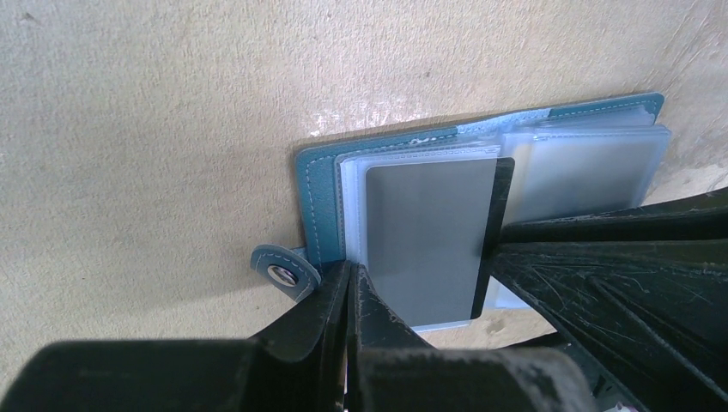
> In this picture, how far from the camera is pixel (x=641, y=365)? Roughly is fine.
12 centimeters
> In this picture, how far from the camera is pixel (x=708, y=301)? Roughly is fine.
10 centimeters
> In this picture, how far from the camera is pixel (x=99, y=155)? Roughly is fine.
10 centimeters
